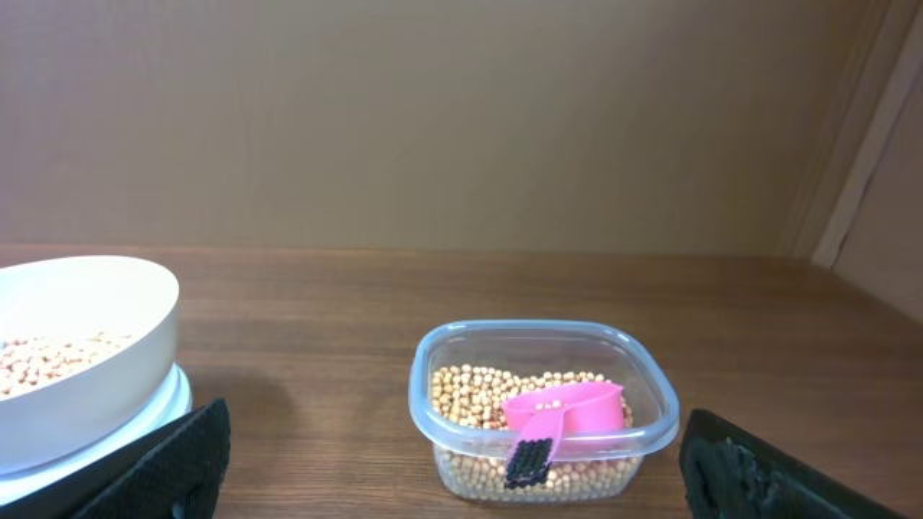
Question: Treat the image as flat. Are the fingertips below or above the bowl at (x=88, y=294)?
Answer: below

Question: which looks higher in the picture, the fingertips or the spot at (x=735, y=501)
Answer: the fingertips

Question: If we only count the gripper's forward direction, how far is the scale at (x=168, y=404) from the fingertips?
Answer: 0.170 metres

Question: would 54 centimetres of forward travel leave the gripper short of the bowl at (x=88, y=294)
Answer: no

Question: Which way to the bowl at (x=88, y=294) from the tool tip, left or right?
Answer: left

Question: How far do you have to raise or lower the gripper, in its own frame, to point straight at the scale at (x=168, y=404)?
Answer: 0.148 metres down

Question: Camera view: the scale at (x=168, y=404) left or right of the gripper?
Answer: left

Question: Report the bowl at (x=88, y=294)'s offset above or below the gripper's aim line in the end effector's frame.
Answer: 0.098 metres down

